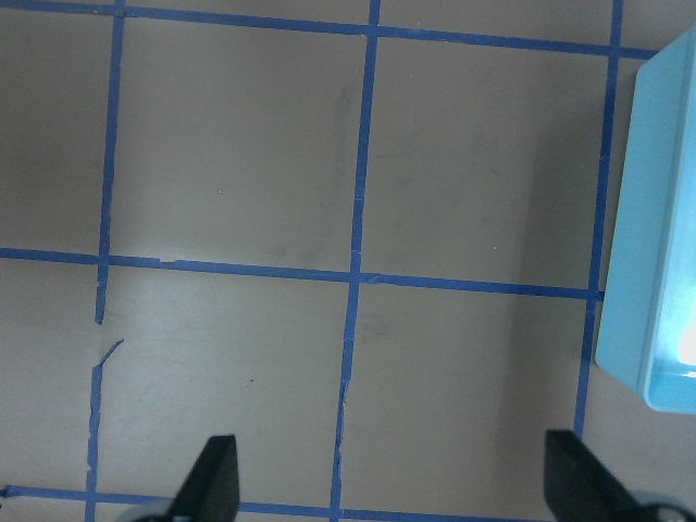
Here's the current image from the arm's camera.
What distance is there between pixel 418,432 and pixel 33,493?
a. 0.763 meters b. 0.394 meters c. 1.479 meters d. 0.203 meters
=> b. 0.394 meters
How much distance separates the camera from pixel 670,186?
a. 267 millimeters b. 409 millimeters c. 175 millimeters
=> b. 409 millimeters
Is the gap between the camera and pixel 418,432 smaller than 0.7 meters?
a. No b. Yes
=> b. Yes
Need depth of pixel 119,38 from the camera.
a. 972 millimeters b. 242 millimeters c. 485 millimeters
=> c. 485 millimeters
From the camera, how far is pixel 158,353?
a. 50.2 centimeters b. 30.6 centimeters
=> a. 50.2 centimeters
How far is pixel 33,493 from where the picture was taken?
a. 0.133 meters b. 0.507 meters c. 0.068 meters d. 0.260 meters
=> b. 0.507 meters
